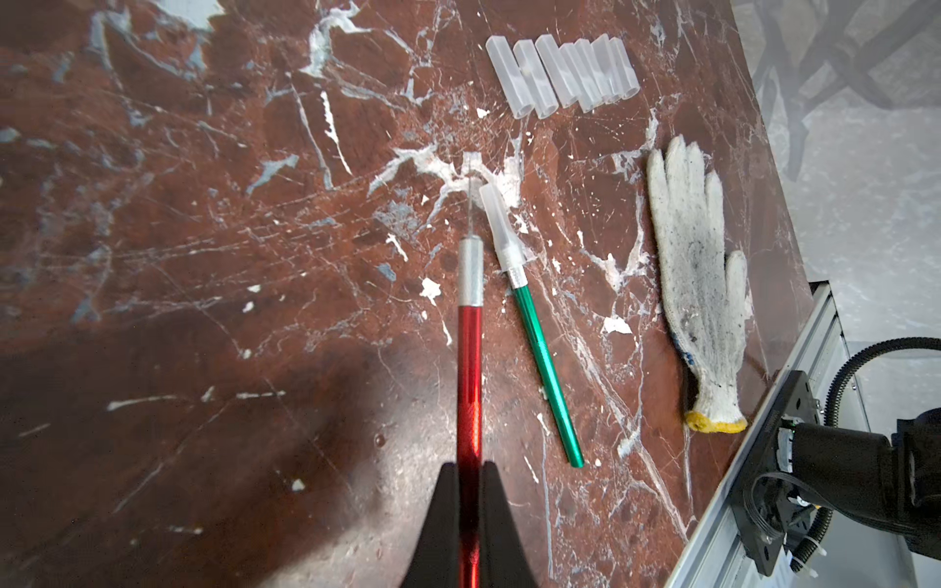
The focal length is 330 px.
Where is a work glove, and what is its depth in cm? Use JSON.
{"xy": [701, 276], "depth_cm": 26.7}
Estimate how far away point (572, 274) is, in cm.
19.7
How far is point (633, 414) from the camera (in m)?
0.211
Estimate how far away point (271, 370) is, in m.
0.112
